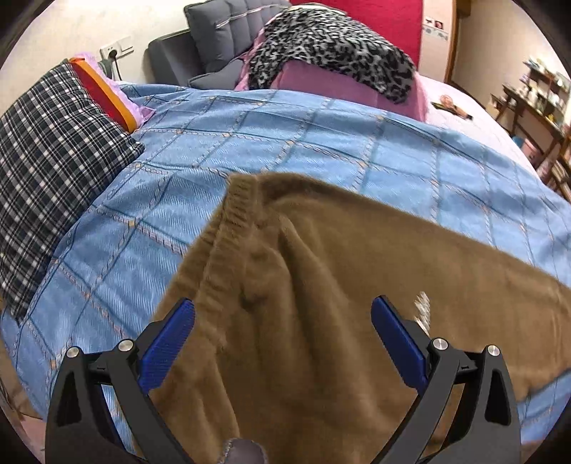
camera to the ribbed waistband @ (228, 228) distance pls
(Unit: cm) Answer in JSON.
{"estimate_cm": 22.0}
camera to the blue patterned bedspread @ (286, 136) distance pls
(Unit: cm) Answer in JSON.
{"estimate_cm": 36.3}
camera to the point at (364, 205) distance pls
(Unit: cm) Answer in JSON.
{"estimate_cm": 26.3}
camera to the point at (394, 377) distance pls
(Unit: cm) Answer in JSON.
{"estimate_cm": 14.4}
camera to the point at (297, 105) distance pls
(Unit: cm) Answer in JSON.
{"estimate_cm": 39.2}
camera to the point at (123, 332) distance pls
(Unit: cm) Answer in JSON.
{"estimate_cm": 18.3}
